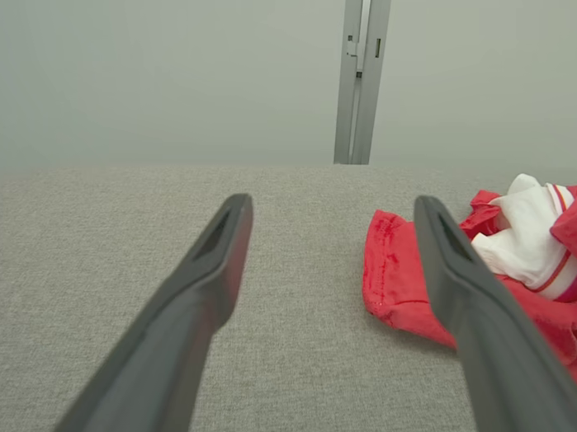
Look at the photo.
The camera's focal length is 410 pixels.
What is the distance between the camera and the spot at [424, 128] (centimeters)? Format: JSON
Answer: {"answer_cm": 82.7}
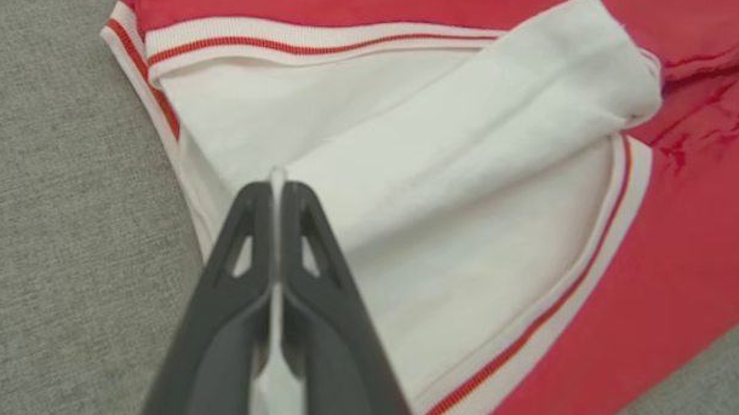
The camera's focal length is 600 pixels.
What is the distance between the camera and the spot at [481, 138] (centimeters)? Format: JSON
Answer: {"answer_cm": 16.6}
